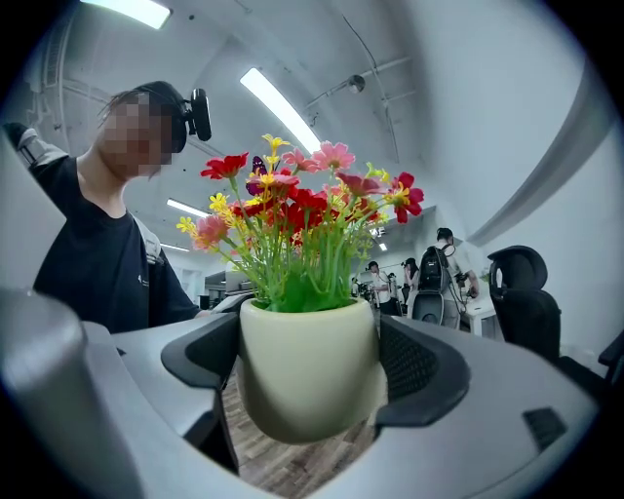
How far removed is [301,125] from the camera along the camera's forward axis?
1.377 m

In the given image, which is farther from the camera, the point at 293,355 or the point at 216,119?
the point at 216,119

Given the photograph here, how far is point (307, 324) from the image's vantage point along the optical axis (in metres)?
0.061

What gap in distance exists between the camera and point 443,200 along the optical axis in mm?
1771

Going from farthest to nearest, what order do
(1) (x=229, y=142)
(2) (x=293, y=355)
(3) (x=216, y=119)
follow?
(1) (x=229, y=142) > (3) (x=216, y=119) > (2) (x=293, y=355)

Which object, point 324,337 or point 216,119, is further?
point 216,119

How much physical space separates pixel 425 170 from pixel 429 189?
389 mm

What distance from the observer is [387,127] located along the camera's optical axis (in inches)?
69.58

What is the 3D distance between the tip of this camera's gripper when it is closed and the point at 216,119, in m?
2.722

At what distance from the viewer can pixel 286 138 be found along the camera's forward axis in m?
2.050

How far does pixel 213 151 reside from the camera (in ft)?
6.617

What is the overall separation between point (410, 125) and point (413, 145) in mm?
428

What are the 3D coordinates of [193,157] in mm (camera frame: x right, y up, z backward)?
(-2166, 1658, -2110)

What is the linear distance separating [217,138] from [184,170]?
126.0cm

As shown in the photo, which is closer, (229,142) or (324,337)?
(324,337)

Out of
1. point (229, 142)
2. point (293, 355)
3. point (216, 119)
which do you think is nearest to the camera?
point (293, 355)

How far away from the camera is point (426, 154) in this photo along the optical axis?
1762mm

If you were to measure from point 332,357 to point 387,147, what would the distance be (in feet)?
10.063

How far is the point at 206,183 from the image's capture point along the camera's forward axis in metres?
2.837

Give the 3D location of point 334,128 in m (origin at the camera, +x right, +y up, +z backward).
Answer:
(0.379, 1.684, -1.774)

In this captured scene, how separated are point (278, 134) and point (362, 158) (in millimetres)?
1537

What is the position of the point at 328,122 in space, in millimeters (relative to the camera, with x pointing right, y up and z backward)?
(270, 1701, -1680)

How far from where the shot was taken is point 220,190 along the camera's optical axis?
312.0 cm

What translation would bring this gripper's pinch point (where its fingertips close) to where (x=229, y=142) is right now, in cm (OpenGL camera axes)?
(-128.7, 173.6, -185.4)

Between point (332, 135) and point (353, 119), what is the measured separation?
396 mm

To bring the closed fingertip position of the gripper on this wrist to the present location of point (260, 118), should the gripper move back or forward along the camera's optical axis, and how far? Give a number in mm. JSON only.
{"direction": "forward", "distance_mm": 1570}
